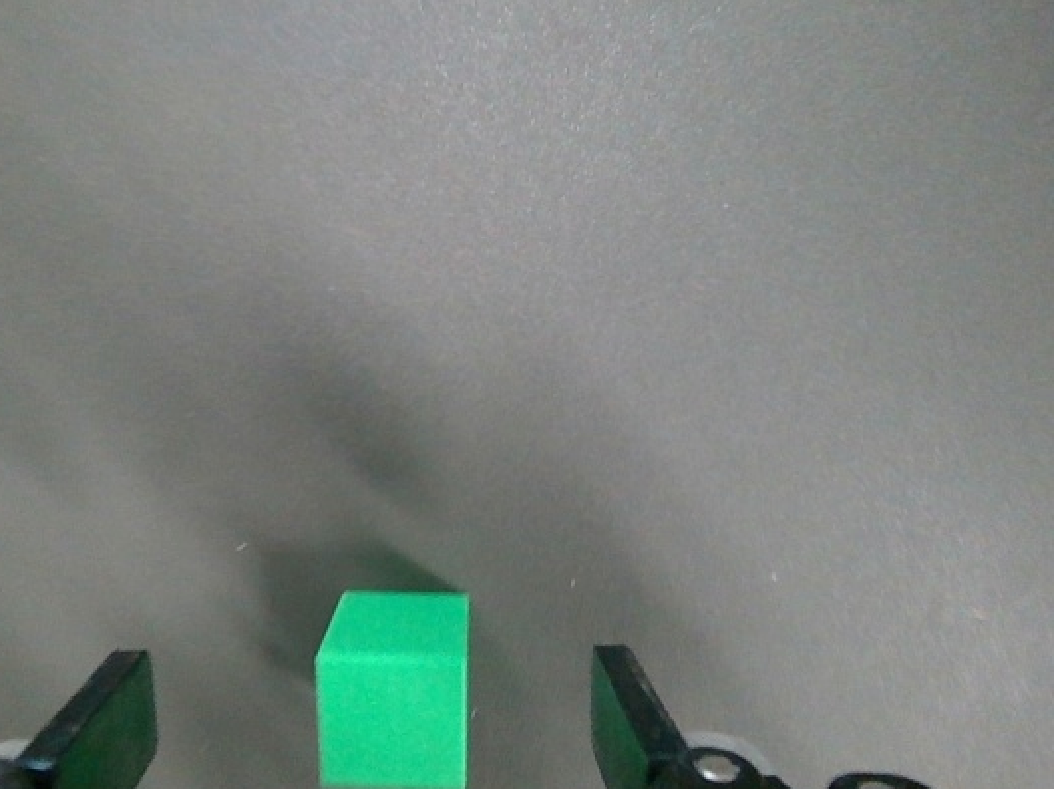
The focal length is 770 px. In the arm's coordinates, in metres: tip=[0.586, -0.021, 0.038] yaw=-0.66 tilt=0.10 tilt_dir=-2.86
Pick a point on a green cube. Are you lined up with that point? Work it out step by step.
Green cube: at (394, 692)
Going straight down, the gripper lands at: (381, 675)
Error right in the picture ≈ 0.003 m
Error up in the picture ≈ -0.004 m
Picture right, in the arm's axes = (cos(yaw), sin(yaw)) = (cos(-0.66), sin(-0.66)) = (0.790, -0.613)
Picture up, in the arm's axes = (-sin(yaw), cos(yaw)) = (0.613, 0.790)
Move = error right × picture right + error up × picture up = 0.003 × (0.790, -0.613) + (-0.004) × (0.613, 0.790) = (0.000, -0.005) m
Target = tip + move = (0.586, -0.021) + (0.000, -0.005) = (0.586, -0.026) m
Distance to move = √(0.000² + (-0.005)²) = 0.005 m
Lined up (within 0.02 m)? 0.005 < 0.02, so yes
